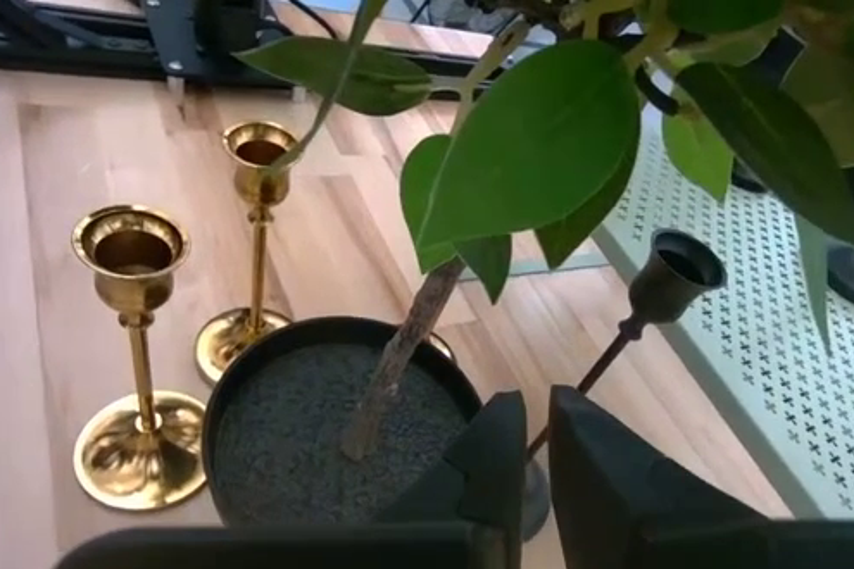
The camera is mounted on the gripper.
Left/right offset of the gold candle stick holder at pixel (x=137, y=449) with respect to the end effector in cm? Digits only. Use signs: + is right.
-19.0
My fingers need to get to the plant pot at pixel (x=287, y=480). Left or right, up or down, forward or back, by how much each in cm? Digits only. Positive means right and up and forward.
[-9.2, -8.8, 9.3]
Along the direction of approach, how far does the gold candle stick holder at pixel (x=137, y=449) lie ahead of the tips in cm? Digits only.
14.5
